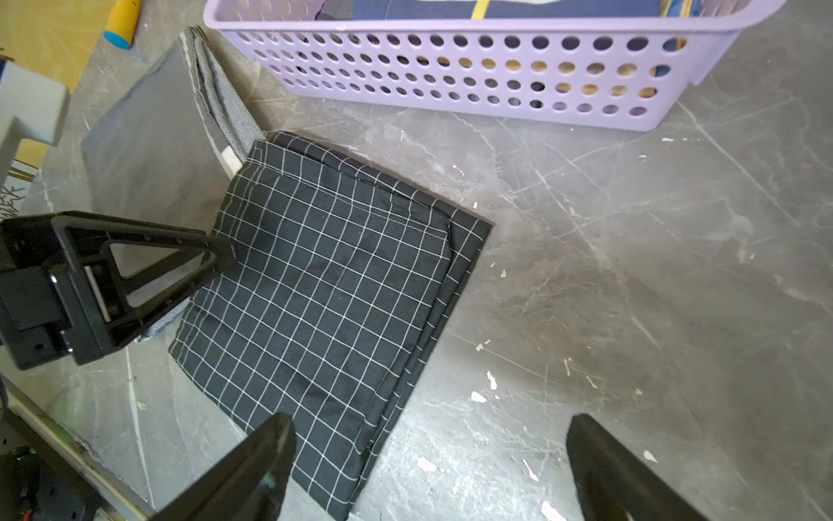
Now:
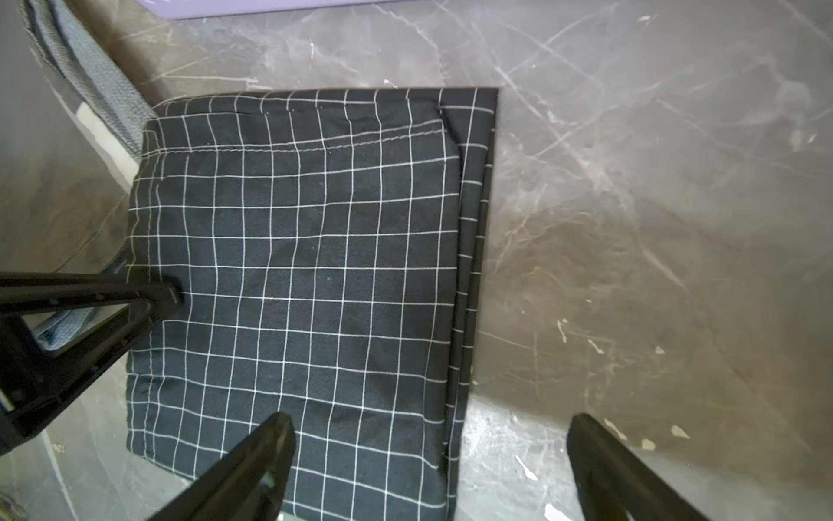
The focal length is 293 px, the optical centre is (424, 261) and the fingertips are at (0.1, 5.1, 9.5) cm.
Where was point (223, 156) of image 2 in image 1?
[302, 186]
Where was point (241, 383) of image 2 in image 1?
[258, 340]
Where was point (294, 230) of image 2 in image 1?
[331, 254]
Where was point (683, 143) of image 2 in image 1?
[664, 245]
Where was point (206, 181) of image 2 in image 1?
[284, 197]
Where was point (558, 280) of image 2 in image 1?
[567, 328]
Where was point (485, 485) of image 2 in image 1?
[496, 480]
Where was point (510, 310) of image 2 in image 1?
[529, 345]
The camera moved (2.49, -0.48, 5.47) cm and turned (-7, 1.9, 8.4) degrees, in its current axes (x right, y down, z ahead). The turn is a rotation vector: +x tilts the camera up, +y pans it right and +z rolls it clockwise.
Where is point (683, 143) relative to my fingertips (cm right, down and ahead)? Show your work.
Same point in image 1: (664, 245)
Lens distortion: small
With the camera's turn undone = (664, 245) rotated by (7, -1.9, -8.4) degrees = (646, 175)
Shift in x = 646 − 683 = -37 px
Pixels from centre = 646 − 424 = 222 px
Depth = (focal length × move right − pixels from centre × move ahead) / shift = (293 × 2.49 − 222 × 5.47) / (-37) = (729.57 − 1214.34) / (-37) = -484.77 / (-37) = 13.1 cm
Right of the camera ≈ 11.6 cm
Down from the camera ≈ -4.9 cm
From the fingertips = (right, down, depth) − fingertips = (11.6, -4.9, 13.1) − (0.1, 5.1, 9.5) = (11.5, -10.0, 3.6) cm
Between the fingers? no
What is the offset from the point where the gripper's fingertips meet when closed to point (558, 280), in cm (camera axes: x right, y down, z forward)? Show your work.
Same point in image 1: (567, 328)
Lens distortion: small, but non-square pixels can throw off triangulation
Estimated depth ≈ 13.6 cm
Right of the camera = (x − centre x) × depth / focal length = (558 − 424) × 13.6 / 293 = 6.2 cm
Down from the camera = (y − centre y) × depth / focal length = (280 − 261) × 13.6 / 293 = 0.9 cm
From the fingertips = (right, down, depth) − fingertips = (6.2, 0.9, 13.6) − (0.1, 5.1, 9.5) = (6.1, -4.2, 4.1) cm
Between the fingers? no
